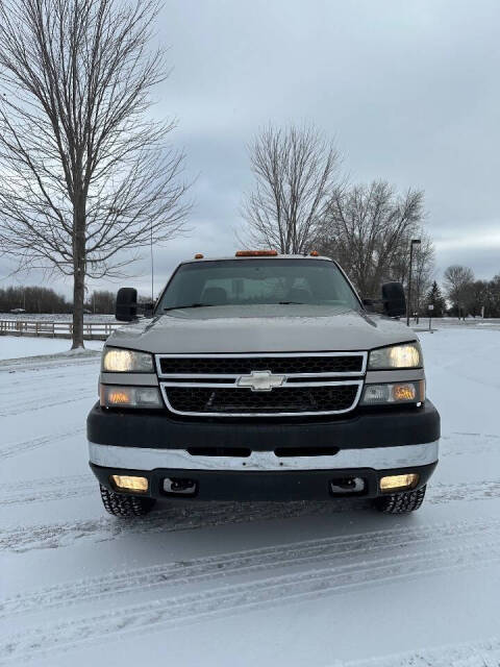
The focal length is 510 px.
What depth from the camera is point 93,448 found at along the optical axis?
8.75 ft

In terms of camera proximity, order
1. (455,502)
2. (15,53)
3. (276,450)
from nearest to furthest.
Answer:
(276,450), (455,502), (15,53)

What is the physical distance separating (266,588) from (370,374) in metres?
1.15

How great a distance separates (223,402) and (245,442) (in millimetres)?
241

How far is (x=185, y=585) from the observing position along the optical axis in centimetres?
247

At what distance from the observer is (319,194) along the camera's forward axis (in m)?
21.1

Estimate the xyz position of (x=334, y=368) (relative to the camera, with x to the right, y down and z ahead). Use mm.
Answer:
(425, 175, 2555)

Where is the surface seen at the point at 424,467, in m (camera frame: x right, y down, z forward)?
(0.88, 0.68, 2.58)

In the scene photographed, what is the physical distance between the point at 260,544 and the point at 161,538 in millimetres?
577

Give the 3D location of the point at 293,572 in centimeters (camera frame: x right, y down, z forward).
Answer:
(22, 121, 259)

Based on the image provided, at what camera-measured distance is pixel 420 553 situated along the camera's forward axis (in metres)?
2.76

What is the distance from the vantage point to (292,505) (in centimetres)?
341

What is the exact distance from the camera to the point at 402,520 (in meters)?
3.18

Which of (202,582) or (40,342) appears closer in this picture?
(202,582)

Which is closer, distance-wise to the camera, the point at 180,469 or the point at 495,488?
the point at 180,469

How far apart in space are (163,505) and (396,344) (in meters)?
1.90

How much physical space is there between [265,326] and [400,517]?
1.57m

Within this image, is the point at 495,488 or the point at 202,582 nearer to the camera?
the point at 202,582

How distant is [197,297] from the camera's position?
3.99m

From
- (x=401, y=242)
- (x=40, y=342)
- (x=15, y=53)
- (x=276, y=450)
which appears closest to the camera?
(x=276, y=450)

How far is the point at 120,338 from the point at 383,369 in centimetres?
143

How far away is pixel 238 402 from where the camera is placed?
254 centimetres

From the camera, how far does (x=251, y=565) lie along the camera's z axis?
2.66m
